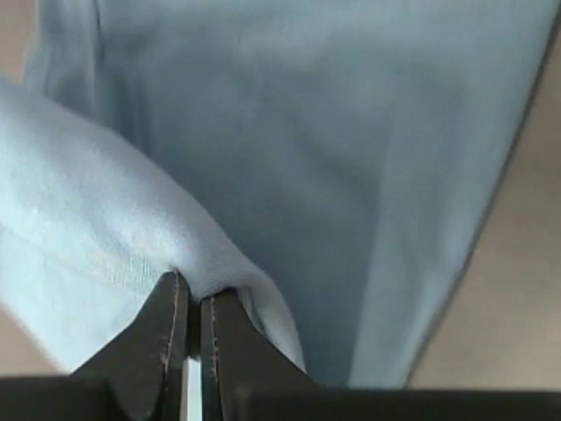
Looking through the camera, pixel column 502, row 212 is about 20.8cm away.
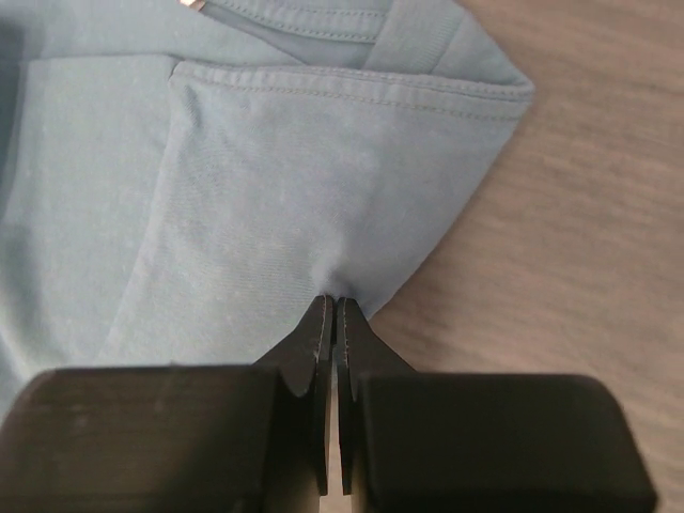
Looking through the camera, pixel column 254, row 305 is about 15.8cm away.
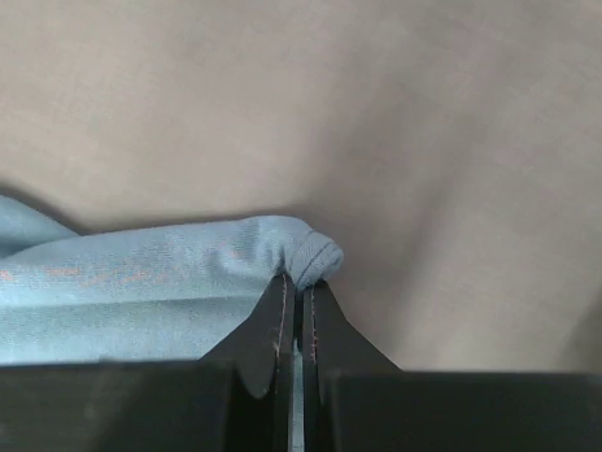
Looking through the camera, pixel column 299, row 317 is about 11.5cm away.
